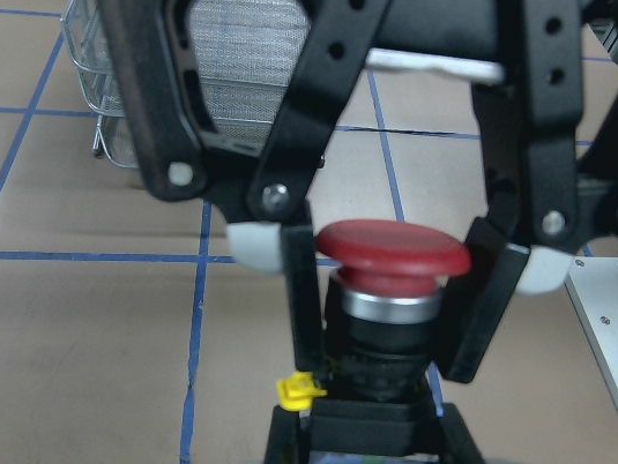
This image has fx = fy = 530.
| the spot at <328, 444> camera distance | 13 cm |
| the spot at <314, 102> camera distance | 10 cm |
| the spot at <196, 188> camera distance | 11 cm |
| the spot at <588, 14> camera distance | 11 cm |
